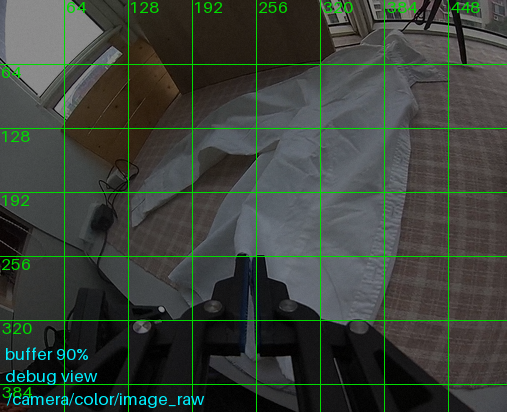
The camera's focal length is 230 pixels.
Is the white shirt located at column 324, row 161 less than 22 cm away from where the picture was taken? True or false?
false
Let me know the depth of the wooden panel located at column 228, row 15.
43.2 cm
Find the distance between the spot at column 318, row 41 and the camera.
41.2 cm
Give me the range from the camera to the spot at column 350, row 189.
28.0 cm
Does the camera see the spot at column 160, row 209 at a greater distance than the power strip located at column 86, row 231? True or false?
false
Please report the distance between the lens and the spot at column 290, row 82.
43.7 cm
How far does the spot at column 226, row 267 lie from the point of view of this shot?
32.3 cm
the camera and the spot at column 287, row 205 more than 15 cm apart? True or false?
true
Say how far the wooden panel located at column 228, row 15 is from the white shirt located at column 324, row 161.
46.4 cm
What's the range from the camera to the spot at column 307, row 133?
33.0 cm
